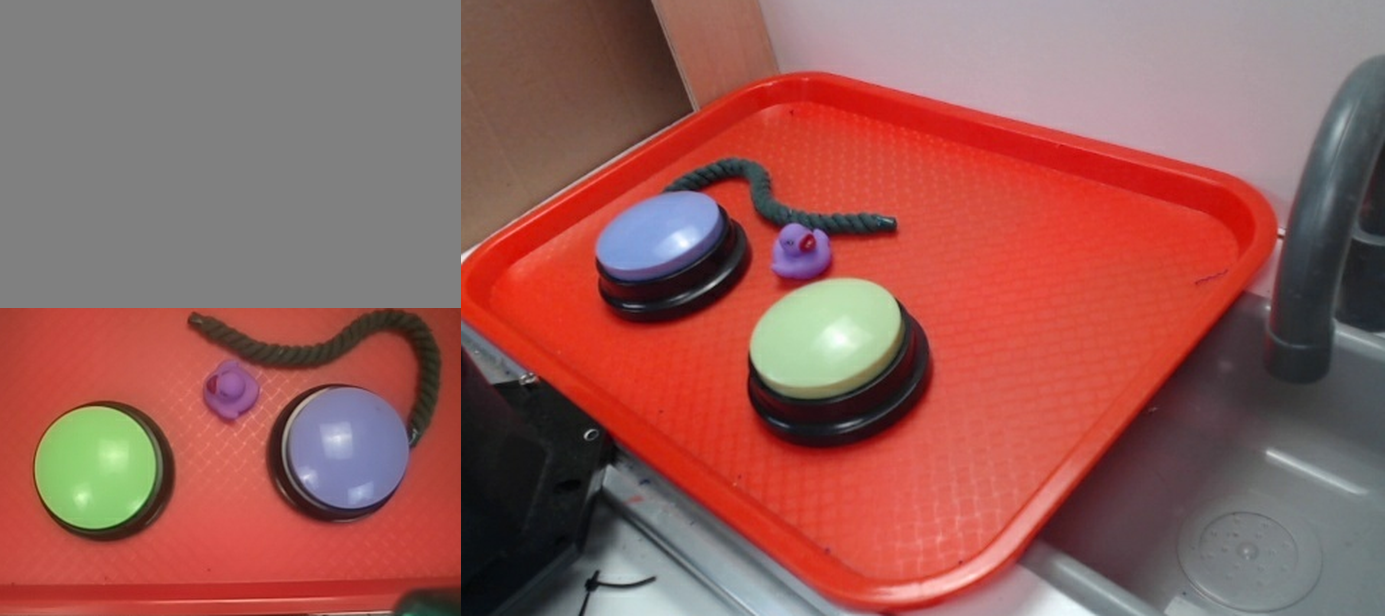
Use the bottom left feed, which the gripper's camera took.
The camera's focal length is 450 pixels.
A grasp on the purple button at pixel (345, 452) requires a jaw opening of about 0.07 meters.
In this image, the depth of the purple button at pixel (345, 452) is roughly 0.25 meters.
